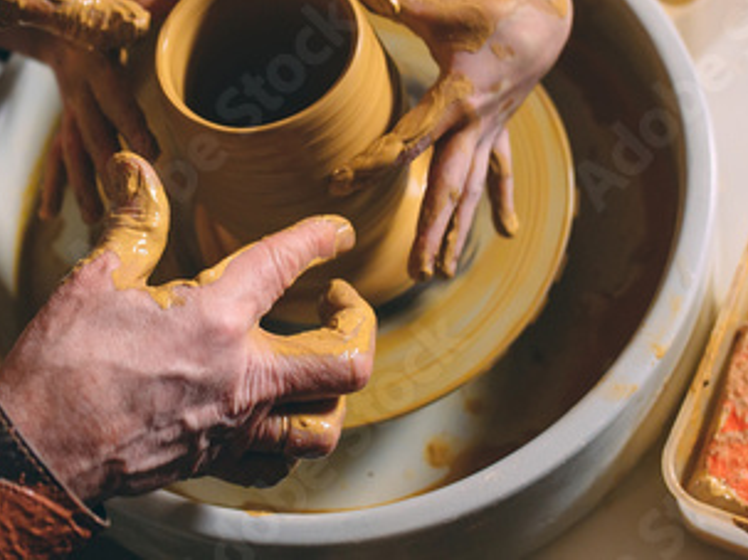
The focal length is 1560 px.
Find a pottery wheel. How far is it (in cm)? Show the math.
Position in the image: (435, 307)
Edges: (30, 297), (564, 247)
Apparent span = √((564 − 30)² + (297 − 247)²) = 536 px
Physical span ≈ 24.8 cm
Depth = focal length × physical span / apparent span = 1560 × 24.8 / 536 = 72.2 cm
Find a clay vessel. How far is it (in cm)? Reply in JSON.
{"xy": [282, 122], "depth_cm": 62.2}
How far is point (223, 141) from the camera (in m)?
0.63
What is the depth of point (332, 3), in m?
0.66
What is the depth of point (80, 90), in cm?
73.1
